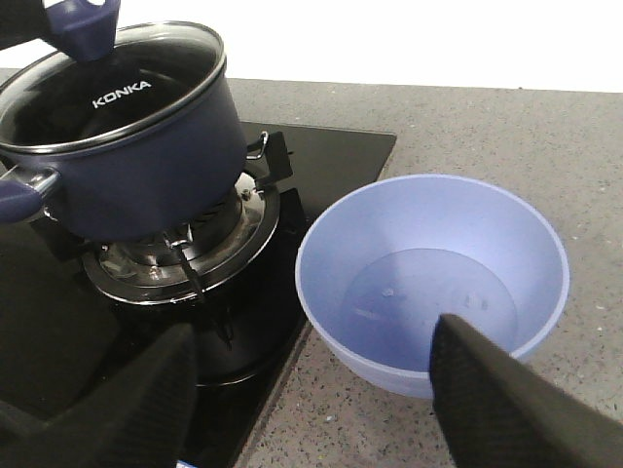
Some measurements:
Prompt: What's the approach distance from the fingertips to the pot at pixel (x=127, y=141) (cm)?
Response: 17.5

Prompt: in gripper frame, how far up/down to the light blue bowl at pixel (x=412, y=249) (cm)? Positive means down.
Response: 6.8

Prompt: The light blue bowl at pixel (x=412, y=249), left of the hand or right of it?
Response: right

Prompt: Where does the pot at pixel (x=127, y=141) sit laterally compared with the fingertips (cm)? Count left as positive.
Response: 10.6

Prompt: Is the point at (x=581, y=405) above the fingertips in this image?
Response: no

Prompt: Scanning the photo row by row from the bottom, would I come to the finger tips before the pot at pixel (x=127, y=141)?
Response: yes

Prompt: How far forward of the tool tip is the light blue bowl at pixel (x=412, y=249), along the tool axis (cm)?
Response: 21.9

